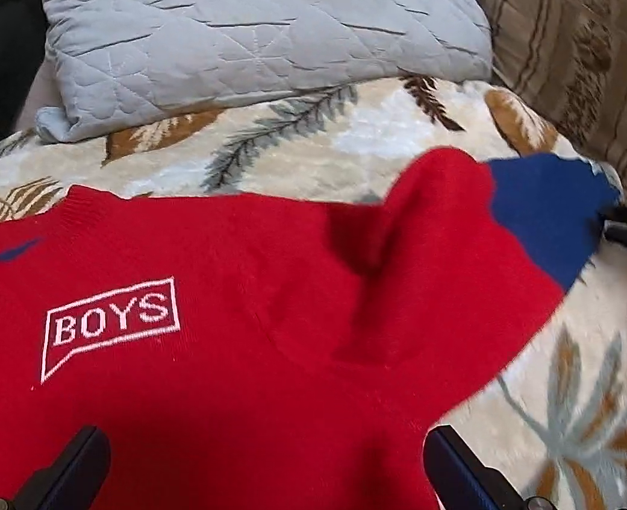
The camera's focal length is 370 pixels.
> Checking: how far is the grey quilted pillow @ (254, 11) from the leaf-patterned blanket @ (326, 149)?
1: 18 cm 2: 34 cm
1
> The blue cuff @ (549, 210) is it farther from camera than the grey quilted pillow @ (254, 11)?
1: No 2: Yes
1
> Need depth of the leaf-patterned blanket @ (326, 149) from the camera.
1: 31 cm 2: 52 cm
1
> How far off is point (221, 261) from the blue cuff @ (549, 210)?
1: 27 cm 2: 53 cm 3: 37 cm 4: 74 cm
1
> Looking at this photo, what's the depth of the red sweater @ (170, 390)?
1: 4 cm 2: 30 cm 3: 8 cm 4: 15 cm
4
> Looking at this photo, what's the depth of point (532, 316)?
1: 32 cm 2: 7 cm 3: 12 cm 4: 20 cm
4
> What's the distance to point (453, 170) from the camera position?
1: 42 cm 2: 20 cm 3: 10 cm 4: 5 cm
2
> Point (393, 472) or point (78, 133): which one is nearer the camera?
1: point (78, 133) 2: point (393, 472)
2
